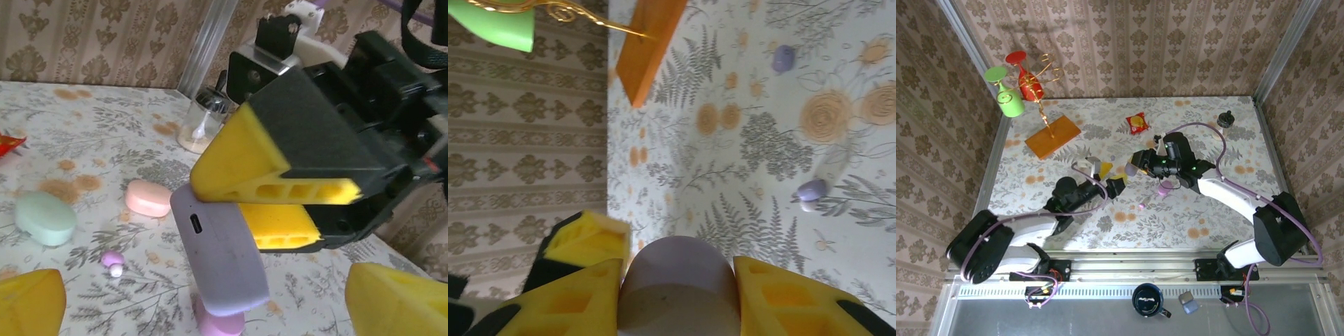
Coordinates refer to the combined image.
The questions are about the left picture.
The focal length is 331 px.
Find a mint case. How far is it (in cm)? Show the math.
Location: (46, 218)
Edge pixels: (16, 200), (71, 235)
Size in the image = √((71 - 16)² + (235 - 200)²) = 65 px
Actual size ≈ 6.0 cm
Depth = focal length · actual size / size in the image = 331 · 6.0 / 65 = 30.6 cm
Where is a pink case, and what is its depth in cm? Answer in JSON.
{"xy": [149, 198], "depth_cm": 38.8}
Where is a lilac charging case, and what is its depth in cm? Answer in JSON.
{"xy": [221, 255], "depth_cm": 11.9}
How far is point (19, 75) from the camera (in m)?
0.56
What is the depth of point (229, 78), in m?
0.22
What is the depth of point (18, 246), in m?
0.29
